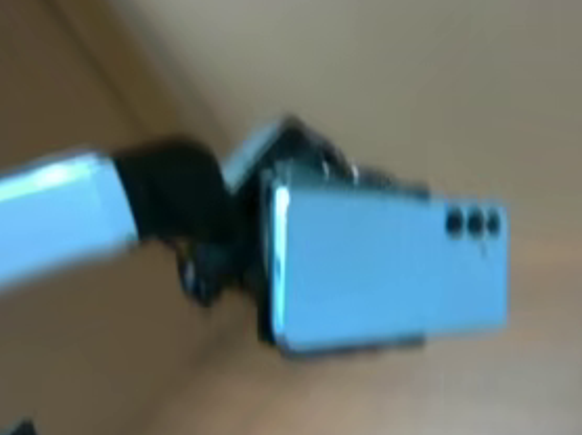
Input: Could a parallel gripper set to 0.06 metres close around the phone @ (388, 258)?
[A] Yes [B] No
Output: [B]
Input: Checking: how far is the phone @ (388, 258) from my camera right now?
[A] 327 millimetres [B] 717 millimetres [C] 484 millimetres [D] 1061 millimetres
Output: [A]
